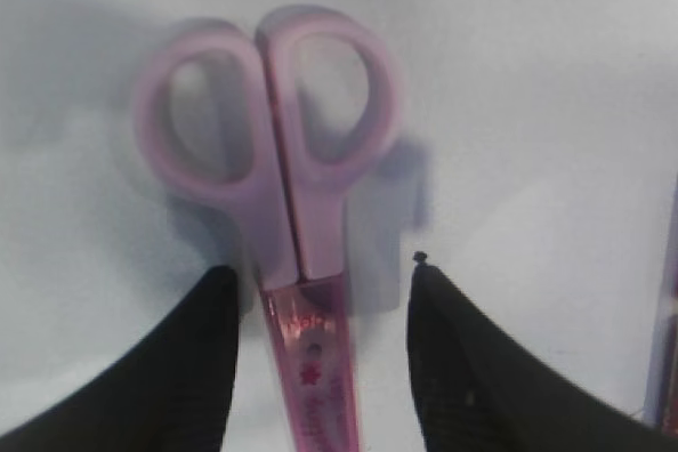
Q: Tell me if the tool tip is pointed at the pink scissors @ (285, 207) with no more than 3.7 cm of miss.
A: Yes.
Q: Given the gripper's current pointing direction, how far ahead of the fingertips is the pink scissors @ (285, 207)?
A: Something like 6 mm.
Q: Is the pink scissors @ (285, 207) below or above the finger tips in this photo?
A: In the photo, the pink scissors @ (285, 207) is above the finger tips.
